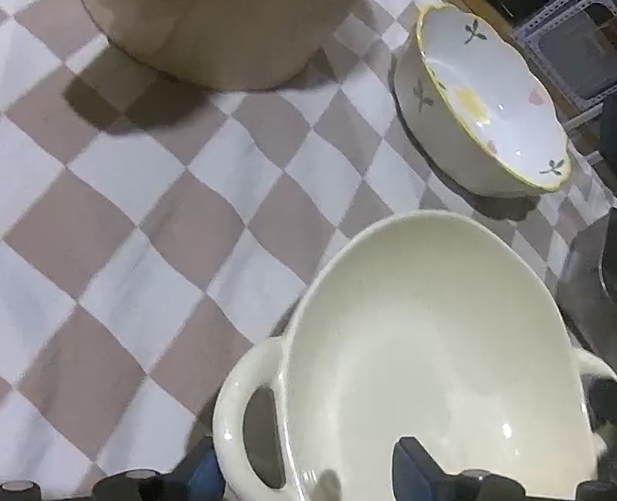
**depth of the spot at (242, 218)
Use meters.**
0.249

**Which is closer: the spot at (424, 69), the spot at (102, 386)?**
spot at (102, 386)

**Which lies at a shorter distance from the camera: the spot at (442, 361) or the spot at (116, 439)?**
spot at (116, 439)

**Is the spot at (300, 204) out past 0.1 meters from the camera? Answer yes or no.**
Yes

